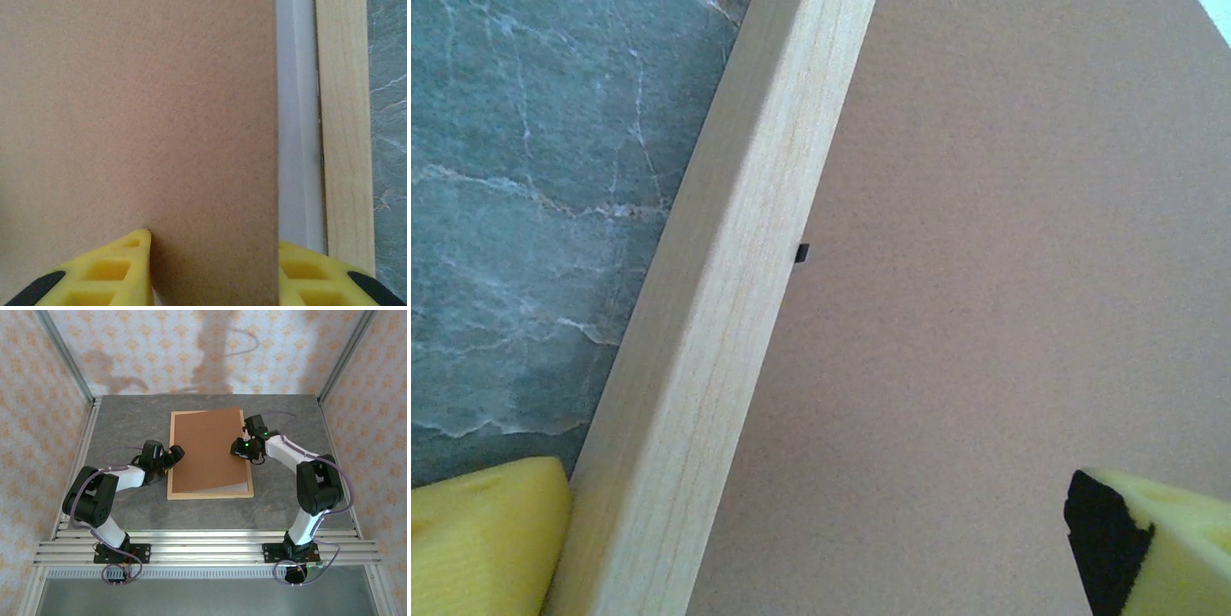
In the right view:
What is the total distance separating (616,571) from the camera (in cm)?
8.1

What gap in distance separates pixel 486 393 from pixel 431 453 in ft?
0.039

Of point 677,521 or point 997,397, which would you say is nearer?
point 677,521

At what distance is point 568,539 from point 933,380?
12.4cm

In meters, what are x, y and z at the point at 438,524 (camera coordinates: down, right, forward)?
(0.031, -0.053, 0.071)

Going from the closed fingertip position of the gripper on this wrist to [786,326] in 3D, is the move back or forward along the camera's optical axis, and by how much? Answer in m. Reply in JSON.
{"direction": "forward", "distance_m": 0.042}

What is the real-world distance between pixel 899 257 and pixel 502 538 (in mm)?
126

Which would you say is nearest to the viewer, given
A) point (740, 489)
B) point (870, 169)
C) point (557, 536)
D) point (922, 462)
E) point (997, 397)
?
point (557, 536)

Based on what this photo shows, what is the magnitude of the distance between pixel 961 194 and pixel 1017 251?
39mm

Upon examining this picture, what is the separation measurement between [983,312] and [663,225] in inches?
5.04

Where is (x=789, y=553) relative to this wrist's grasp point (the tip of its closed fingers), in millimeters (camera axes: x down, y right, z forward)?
(34, -8, 48)

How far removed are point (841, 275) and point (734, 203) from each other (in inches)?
2.33

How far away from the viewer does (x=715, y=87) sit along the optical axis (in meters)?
0.117

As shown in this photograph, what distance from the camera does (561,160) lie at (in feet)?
0.313

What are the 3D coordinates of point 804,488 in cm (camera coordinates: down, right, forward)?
(5.1, -0.3, 14.4)

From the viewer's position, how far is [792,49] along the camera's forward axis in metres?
0.103

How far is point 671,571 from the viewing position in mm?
89

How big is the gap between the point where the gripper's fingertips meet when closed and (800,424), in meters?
0.048

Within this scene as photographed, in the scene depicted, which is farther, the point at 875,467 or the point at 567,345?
the point at 875,467

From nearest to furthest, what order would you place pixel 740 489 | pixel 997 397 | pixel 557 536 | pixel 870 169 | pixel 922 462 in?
pixel 557 536 → pixel 740 489 → pixel 870 169 → pixel 922 462 → pixel 997 397

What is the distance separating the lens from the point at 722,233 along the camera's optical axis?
0.094 m

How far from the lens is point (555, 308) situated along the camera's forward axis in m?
0.096

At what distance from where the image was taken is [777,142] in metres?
0.100

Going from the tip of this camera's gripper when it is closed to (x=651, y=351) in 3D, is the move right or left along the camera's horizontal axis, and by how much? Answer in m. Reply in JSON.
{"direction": "left", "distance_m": 0.032}

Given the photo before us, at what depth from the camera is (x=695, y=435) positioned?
92 mm

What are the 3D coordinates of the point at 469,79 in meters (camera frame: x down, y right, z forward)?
(-0.039, -0.059, 0.085)

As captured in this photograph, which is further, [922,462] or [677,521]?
[922,462]
